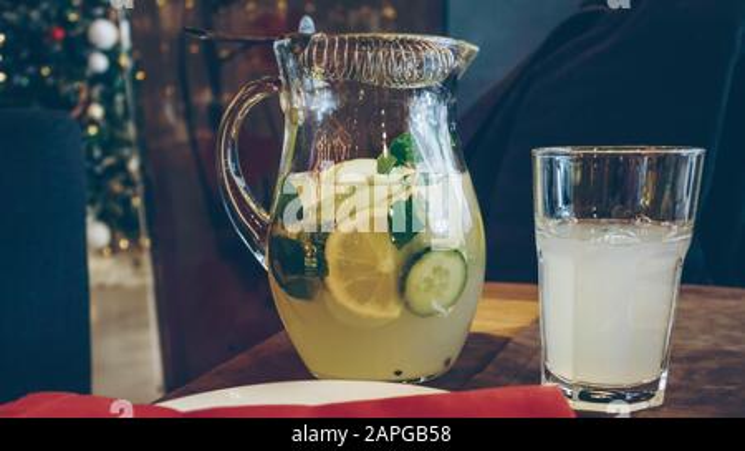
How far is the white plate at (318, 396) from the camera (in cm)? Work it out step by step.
Edges: (156, 403), (446, 390)
Actual size ≈ 18.1 cm
Size in the image = √((446 − 156)² + (403 − 390)²) = 290 px
Focal length ≈ 780 px
Depth = focal length × actual size / size in the image = 780 × 18.1 / 290 = 48.7 cm
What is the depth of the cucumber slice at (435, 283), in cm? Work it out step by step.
Edges: (434, 250), (434, 314)
Actual size ≈ 4.7 cm
Size in the image = 314 − 250 = 64 px
Depth = focal length × actual size / size in the image = 780 × 4.7 / 64 = 57.3 cm
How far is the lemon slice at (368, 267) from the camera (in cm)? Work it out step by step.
Edges: (372, 225), (372, 319)
Actual size ≈ 6.8 cm
Size in the image = 319 − 225 = 94 px
Depth = focal length × actual size / size in the image = 780 × 6.8 / 94 = 56.4 cm
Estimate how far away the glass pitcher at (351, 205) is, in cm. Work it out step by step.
Edges: (362, 32), (362, 380)
Actual size ≈ 26.2 cm
Size in the image = 380 − 32 = 348 px
Depth = focal length × actual size / size in the image = 780 × 26.2 / 348 = 58.7 cm
